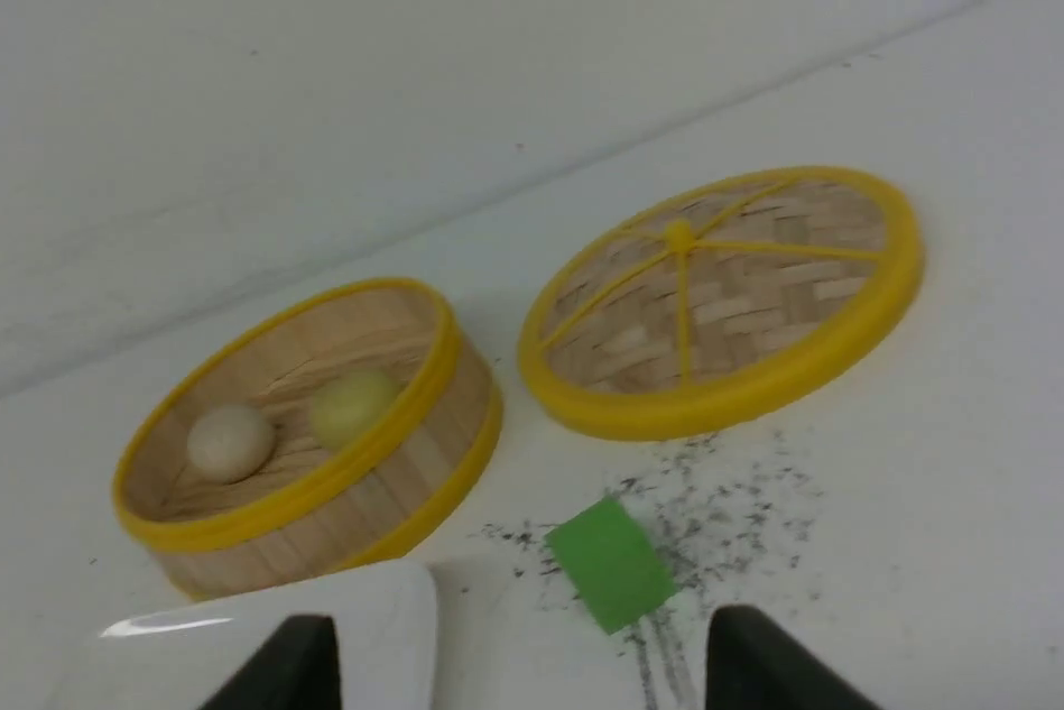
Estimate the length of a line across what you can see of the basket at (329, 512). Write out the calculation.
Real size ≈ 20.0 cm
Edges: (153, 554), (473, 349)
Size in the image = sqrt((473 - 153)^2 + (554 - 349)^2) = 380 px
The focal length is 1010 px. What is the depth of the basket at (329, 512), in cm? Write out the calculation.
Depth = focal length * real size / size in the image = 1010 * 20.0 / 380 = 53.2 cm
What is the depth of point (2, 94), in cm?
84.3
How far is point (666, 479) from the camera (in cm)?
46.9
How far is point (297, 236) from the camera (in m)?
0.887
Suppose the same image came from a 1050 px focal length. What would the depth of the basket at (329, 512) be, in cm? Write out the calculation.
Depth = focal length * real size / size in the image = 1050 * 20.0 / 380 = 55.3 cm
